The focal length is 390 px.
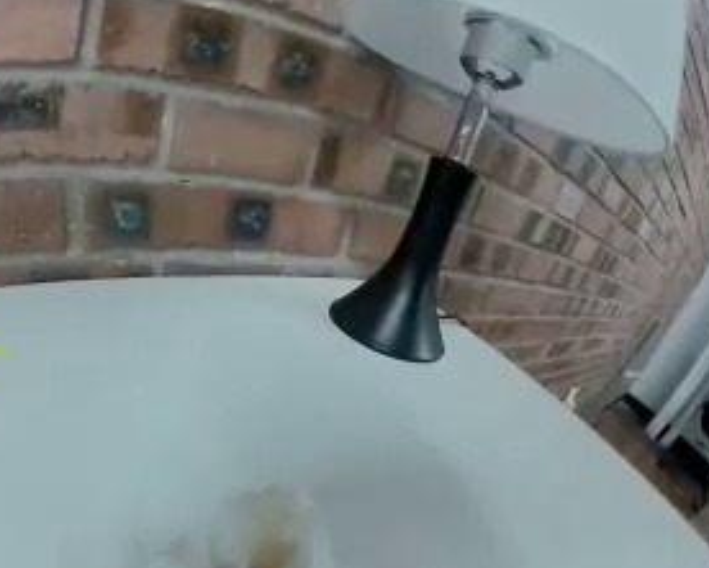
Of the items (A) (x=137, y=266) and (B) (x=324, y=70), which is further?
(B) (x=324, y=70)

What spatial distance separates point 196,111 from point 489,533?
305mm

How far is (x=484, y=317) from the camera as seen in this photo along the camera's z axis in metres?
0.644

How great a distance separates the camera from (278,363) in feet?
0.733

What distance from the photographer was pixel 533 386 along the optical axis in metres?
0.329

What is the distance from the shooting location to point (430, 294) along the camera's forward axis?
0.302 m

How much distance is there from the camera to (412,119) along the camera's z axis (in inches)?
14.97

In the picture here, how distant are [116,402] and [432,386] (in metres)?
0.198

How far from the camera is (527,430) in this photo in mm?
255

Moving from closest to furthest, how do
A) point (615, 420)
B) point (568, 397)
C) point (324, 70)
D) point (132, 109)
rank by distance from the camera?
point (132, 109)
point (324, 70)
point (568, 397)
point (615, 420)

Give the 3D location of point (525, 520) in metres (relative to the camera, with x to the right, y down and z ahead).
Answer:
(0.092, 0.111, 0.170)

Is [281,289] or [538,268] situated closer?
[281,289]

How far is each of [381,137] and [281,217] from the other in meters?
0.117

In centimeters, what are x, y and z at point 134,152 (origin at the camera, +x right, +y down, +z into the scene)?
(-14.0, -9.6, 24.2)

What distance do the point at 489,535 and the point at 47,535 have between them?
18.3 centimetres

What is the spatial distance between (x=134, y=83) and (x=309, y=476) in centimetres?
25.5

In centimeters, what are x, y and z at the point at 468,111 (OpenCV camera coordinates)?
(7.8, -11.7, 27.3)

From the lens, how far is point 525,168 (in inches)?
20.78

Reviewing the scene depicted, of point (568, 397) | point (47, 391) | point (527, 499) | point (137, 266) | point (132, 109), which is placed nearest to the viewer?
point (47, 391)

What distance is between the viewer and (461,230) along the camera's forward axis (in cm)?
50.2

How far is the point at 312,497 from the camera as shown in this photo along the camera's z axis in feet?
0.455

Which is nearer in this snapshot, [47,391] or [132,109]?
[47,391]

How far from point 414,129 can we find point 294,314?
0.721 feet
